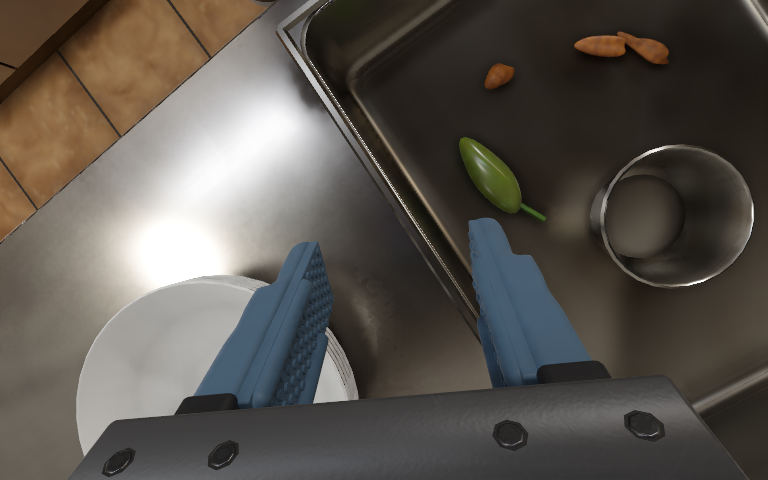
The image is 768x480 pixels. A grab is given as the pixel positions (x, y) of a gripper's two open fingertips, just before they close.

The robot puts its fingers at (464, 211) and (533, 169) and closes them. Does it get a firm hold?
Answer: Yes

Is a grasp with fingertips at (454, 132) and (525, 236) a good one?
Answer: Yes

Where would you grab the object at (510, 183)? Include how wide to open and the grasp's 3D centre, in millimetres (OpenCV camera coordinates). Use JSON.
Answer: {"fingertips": [[465, 203], [524, 164]], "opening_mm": 45, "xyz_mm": [74, -37, 264]}

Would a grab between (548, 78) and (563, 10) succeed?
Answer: No

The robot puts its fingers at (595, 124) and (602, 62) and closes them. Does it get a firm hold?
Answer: No

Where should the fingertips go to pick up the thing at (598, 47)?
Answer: [[613, 80], [624, 18]]

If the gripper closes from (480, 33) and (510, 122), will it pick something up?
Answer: Yes

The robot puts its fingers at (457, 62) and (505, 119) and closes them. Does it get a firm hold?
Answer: No

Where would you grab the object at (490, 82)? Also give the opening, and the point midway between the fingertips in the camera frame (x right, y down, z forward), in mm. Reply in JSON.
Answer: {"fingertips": [[473, 66], [524, 90]], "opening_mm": 37, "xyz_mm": [76, -107, 262]}

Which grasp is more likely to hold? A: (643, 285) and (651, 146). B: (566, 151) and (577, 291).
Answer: A

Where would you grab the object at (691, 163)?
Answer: [[632, 284], [643, 146]]

